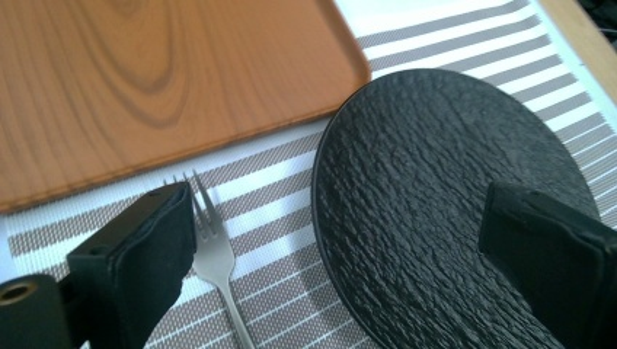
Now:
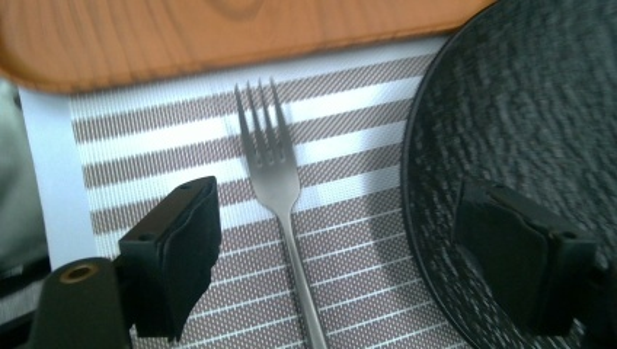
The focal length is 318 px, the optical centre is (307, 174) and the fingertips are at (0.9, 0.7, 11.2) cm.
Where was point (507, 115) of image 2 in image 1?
[391, 166]
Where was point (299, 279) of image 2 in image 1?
[245, 343]
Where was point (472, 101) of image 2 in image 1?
[361, 160]
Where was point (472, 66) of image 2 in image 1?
[355, 134]
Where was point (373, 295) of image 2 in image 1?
[316, 343]
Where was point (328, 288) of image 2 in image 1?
[274, 345]
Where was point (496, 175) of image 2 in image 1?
[395, 214]
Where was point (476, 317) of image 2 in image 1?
[404, 338]
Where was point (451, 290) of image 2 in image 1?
[378, 318]
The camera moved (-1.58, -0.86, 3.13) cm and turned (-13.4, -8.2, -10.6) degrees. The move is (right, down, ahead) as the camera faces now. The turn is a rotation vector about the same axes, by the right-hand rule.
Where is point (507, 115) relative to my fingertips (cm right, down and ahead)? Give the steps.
In image 1: (391, 166)
Lens distortion: small
With the camera's turn undone = (391, 166) rotated by (13.4, 8.2, 10.6) degrees = (452, 109)
Disparity in x = 452 − 507 = -55 px
Pixels from centre = 452 − 307 = 145 px
Depth = (focal length × move right − pixels from centre × move ahead) / disparity = (318 × (-1.58) − 145 × 3.13) / (-55) = (-502.44 − 453.85) / (-55) = -956.29 / (-55) = 17.4 cm
Right of the camera = (x − centre x) × depth / focal length = (507 − 307) × 17.4 / 318 = 10.9 cm
Down from the camera = (y − centre y) × depth / focal length = (115 − 174) × 17.4 / 318 = -3.2 cm
From the fingertips = (right, down, depth) − fingertips = (10.9, -3.2, 17.4) − (0.9, 0.7, 11.2) = (10.0, -3.9, 6.2) cm
Between the fingers? no
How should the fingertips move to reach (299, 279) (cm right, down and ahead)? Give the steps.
In image 1: (245, 343)
Lens distortion: small
With the camera's turn undone = (245, 343) rotated by (13.4, 8.2, 10.6) degrees = (274, 246)
Disparity in y = 246 − 279 = -33 px
Pixels from centre = 246 − 174 = 72 px
Depth = (focal length × move down − pixels from centre × move ahead) / disparity = (318 × (-0.86) − 72 × 3.13) / (-33) = (-273.48 − 225.36) / (-33) = -498.84 / (-33) = 15.1 cm
Right of the camera = (x − centre x) × depth / focal length = (299 − 307) × 15.1 / 318 = -0.4 cm
Down from the camera = (y − centre y) × depth / focal length = (279 − 174) × 15.1 / 318 = 5.0 cm
From the fingertips = (right, down, depth) − fingertips = (-0.4, 5.0, 15.1) − (0.9, 0.7, 11.2) = (-1.3, 4.3, 3.9) cm
Between the fingers? no
